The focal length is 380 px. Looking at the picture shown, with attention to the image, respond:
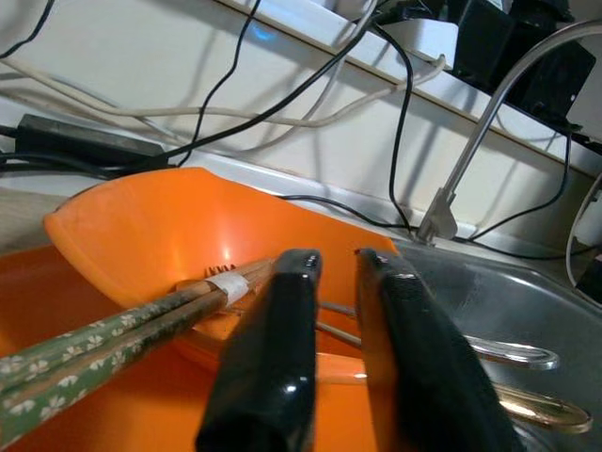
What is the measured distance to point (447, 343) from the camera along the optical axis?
0.209ft

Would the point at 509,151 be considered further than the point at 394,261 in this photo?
Yes

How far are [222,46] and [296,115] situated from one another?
0.389 feet

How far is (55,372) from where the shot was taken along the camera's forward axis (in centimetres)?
7.2

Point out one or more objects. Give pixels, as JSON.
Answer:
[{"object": "silver spoon", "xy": [508, 354]}]

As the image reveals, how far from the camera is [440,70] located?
466 mm

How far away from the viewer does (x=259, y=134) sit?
1.589 feet

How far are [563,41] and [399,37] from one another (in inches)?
7.63

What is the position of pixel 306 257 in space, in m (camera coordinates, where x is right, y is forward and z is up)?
(0.001, 0.097, -0.008)

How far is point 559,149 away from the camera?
0.66 m

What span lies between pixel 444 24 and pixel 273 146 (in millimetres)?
256

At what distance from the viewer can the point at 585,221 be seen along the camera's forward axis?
672mm

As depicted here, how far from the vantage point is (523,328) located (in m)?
0.62

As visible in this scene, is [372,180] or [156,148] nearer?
[156,148]

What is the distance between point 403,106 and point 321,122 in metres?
0.10

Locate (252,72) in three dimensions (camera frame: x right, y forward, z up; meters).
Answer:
(-0.060, 0.447, 0.181)

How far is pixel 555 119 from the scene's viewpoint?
66.9 centimetres
